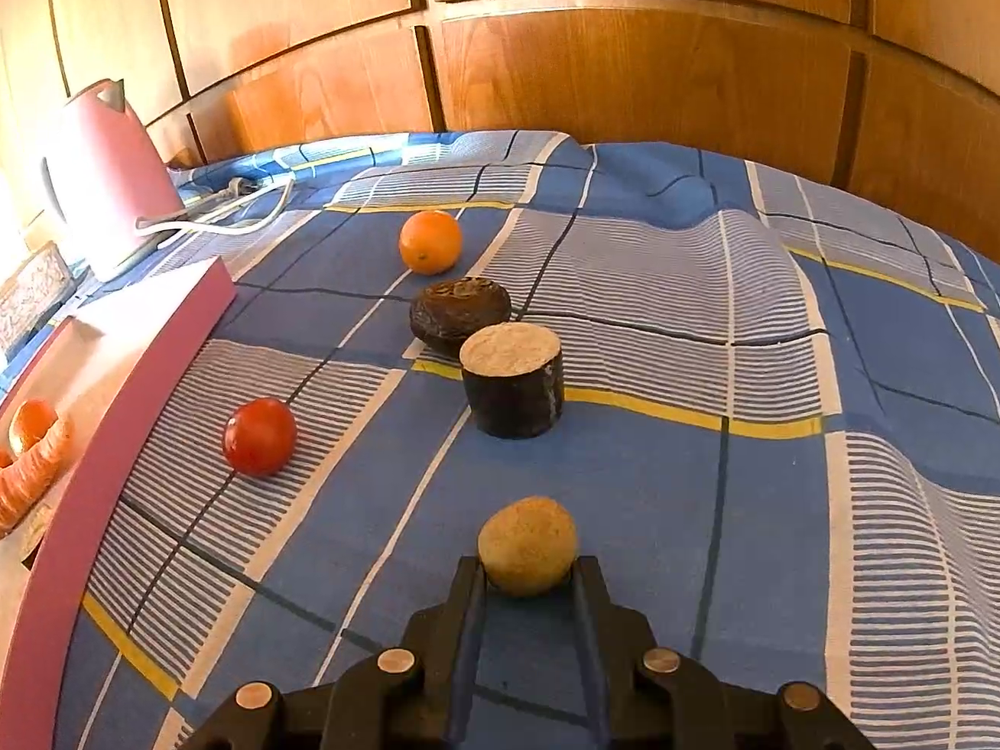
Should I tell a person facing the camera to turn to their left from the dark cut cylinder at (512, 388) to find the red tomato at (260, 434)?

no

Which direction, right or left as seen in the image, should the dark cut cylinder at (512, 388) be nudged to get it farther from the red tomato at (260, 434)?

right

